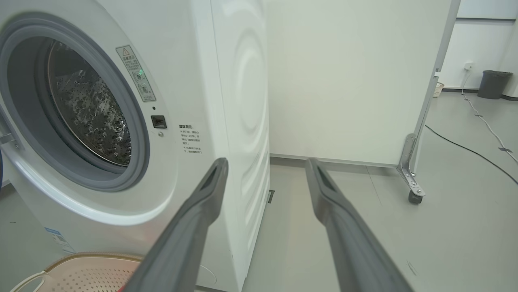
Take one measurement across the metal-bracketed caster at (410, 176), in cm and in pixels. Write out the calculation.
Physical span ≈ 26.1 cm
Edge pixels: (405, 140), (414, 203)
Span in the image = √((414 − 405)² + (203 − 140)²) = 64 px
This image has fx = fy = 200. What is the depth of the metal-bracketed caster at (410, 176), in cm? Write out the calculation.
Distance = focal length × physical span / span in the image = 200 × 26.1 / 64 = 81.6 cm
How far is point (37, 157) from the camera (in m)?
0.43
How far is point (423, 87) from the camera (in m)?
0.72
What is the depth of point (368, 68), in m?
0.73
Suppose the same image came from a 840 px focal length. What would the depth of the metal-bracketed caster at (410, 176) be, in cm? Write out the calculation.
Distance = focal length × physical span / span in the image = 840 × 26.1 / 64 = 342.6 cm
